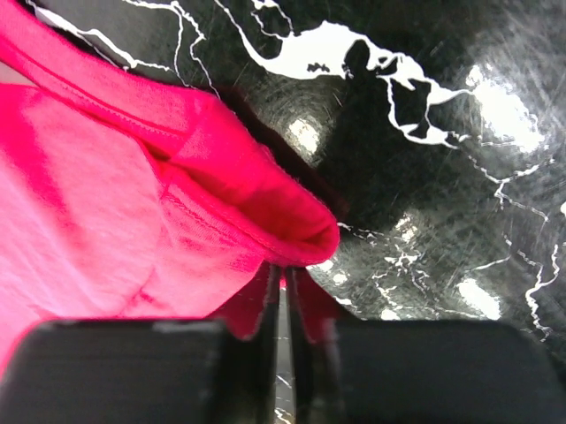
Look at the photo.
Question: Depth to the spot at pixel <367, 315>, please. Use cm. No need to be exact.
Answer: 16 cm

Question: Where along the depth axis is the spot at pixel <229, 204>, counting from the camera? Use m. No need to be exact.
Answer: 0.13 m

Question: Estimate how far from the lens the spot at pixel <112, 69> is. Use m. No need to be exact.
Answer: 0.12 m

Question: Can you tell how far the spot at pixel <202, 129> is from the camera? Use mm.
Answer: 116 mm

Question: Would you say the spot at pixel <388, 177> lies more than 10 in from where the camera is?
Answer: no

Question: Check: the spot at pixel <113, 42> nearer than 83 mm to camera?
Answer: no

